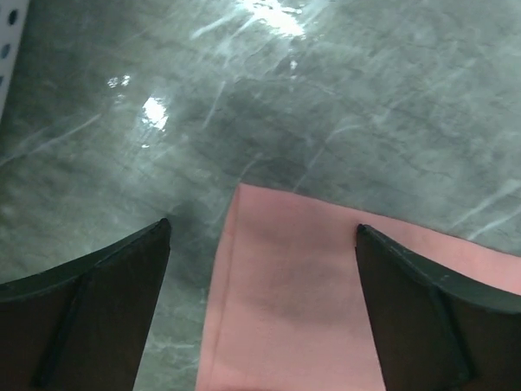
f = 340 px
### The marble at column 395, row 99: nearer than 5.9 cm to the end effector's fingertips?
no

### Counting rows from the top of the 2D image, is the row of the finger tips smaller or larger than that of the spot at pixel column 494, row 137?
larger

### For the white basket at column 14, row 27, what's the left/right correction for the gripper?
8.2 cm to the left

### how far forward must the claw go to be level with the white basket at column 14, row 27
about 3.1 cm

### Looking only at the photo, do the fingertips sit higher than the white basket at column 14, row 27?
no

